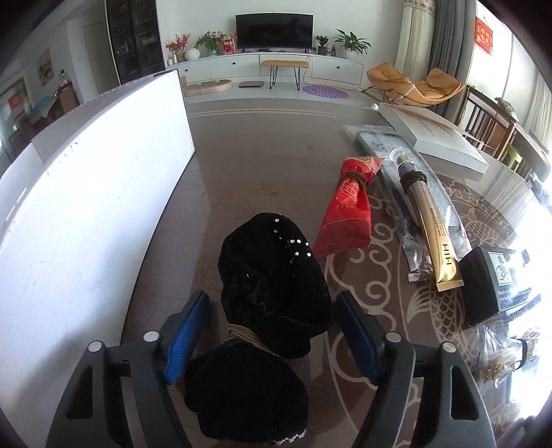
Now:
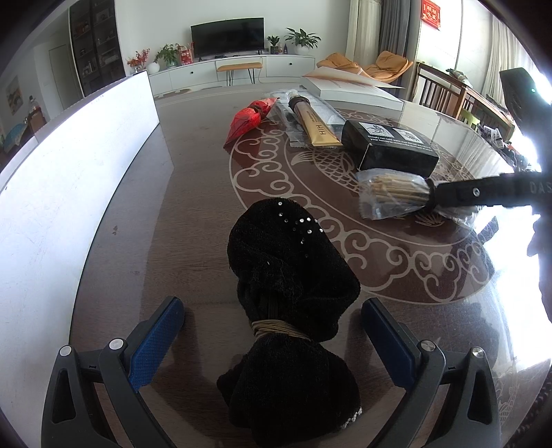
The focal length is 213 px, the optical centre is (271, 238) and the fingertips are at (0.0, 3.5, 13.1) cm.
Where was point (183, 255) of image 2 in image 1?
out of view
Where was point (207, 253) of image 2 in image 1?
out of view
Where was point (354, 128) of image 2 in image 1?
[483, 264]
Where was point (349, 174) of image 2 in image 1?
[459, 334]
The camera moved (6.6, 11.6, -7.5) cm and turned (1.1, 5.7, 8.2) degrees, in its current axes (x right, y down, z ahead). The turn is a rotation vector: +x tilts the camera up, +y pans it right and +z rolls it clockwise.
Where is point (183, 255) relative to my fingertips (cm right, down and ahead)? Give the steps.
Match in image 1: out of view, so can't triangulate
Estimated depth: about 13.6 cm
Right of the camera: about -6.0 cm
Down from the camera: about 1.1 cm
Offset = (right, down, depth) - fingertips = (-6.0, 1.1, 13.6) - (0.0, 3.5, 13.1) = (-6.0, -2.4, 0.5) cm
Between the fingers? no
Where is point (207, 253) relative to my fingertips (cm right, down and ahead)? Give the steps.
Match in image 1: out of view, so can't triangulate
Estimated depth: about 13.7 cm
Right of the camera: about -4.3 cm
Down from the camera: about 0.9 cm
Offset = (right, down, depth) - fingertips = (-4.3, 0.9, 13.7) - (0.0, 3.5, 13.1) = (-4.3, -2.6, 0.6) cm
Between the fingers? no
